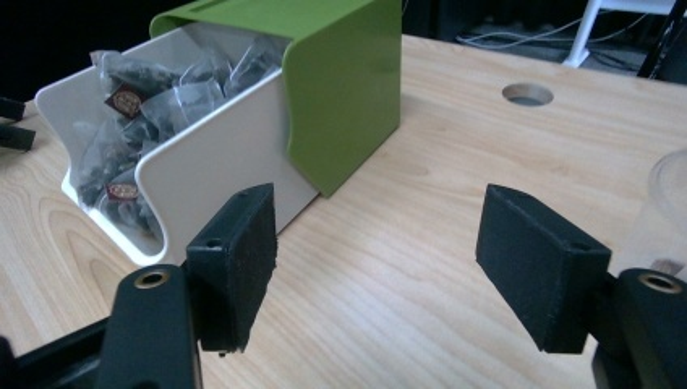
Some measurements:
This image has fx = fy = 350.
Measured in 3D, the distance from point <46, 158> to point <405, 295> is 40.5 cm.
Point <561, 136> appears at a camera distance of 31.5 cm.
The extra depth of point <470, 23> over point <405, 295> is 166.8 cm.
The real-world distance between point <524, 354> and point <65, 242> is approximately 33.9 cm.
